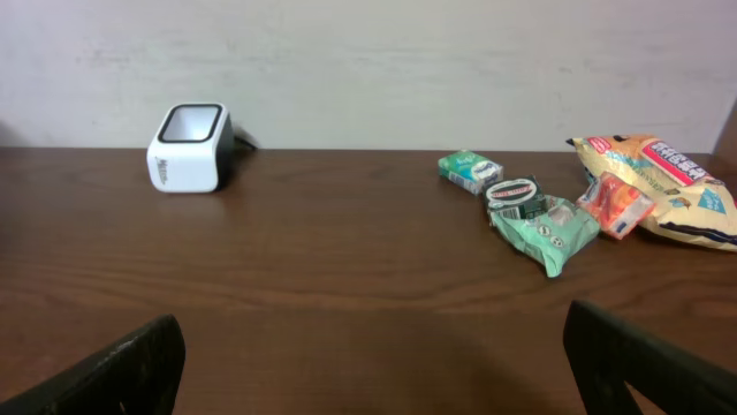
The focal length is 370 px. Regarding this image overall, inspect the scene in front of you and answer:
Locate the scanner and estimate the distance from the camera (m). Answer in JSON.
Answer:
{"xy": [190, 148], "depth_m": 0.458}

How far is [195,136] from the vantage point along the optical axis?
479 millimetres

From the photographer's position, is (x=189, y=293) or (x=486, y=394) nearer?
(x=486, y=394)

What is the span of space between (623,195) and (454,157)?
21.3 centimetres

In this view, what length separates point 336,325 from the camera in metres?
0.314

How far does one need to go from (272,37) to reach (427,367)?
1.550ft

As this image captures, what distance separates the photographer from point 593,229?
1.316 feet

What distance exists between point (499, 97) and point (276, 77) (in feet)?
1.131

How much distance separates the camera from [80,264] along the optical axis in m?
0.376

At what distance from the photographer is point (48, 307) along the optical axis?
32.8 cm

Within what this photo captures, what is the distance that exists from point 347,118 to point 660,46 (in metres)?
0.485

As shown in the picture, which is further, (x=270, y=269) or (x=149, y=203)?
(x=149, y=203)

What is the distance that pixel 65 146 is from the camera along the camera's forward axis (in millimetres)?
623

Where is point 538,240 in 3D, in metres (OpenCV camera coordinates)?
(0.172, 0.034, 0.369)

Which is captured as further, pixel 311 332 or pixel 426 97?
pixel 426 97

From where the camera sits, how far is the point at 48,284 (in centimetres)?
35.2

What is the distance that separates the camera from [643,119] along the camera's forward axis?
0.615 meters

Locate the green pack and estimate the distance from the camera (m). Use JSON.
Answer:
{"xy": [471, 172], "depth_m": 0.503}

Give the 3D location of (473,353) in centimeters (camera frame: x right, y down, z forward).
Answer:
(8.5, 11.5, 29.1)
